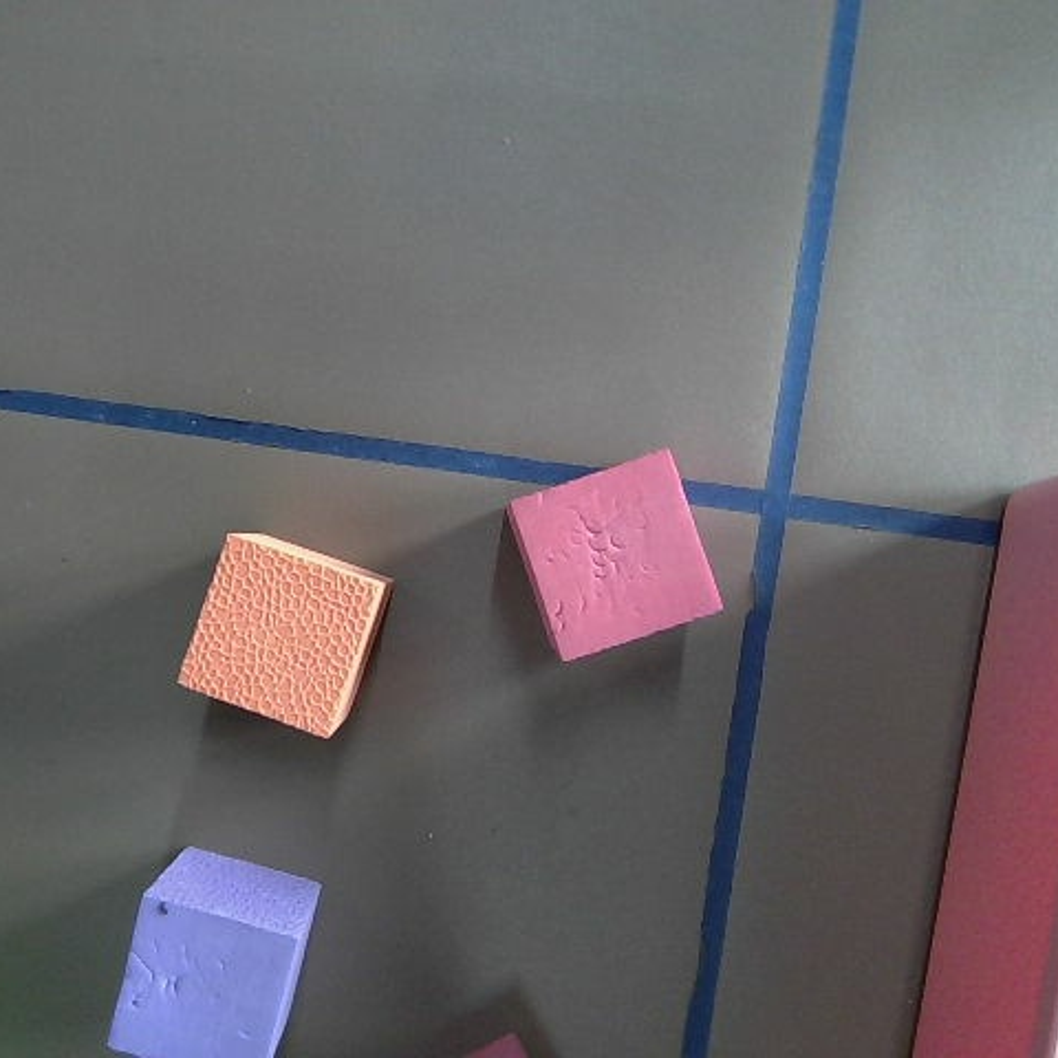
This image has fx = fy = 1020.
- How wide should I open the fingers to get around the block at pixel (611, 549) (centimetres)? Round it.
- 6 cm.
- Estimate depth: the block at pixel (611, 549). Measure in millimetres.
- 364 mm.
